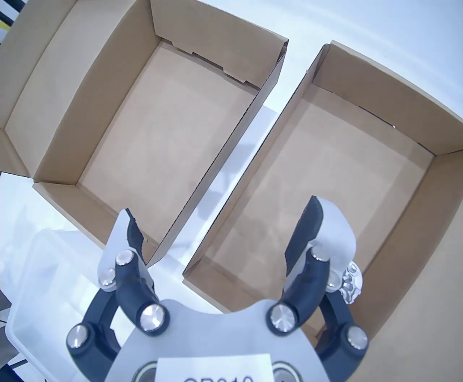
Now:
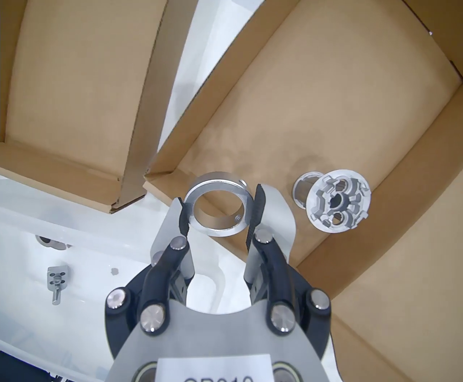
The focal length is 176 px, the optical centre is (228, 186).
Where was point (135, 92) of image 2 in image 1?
[192, 158]
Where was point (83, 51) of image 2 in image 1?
[159, 127]
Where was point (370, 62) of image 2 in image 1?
[371, 146]
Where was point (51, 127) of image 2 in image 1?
[126, 175]
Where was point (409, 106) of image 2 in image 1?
[408, 180]
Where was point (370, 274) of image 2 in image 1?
[379, 329]
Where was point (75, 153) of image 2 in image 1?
[139, 196]
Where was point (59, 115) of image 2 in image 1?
[133, 168]
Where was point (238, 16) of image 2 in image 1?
[269, 113]
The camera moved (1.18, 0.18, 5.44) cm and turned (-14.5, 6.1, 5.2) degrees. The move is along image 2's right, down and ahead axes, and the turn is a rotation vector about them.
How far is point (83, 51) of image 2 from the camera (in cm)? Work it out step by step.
In image 1: (159, 127)
Lens distortion: too large to triangulate
Estimated depth ≈ 17.4 cm
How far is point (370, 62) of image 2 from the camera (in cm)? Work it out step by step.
In image 1: (371, 146)
Lens distortion: too large to triangulate
Estimated depth ≈ 17.3 cm
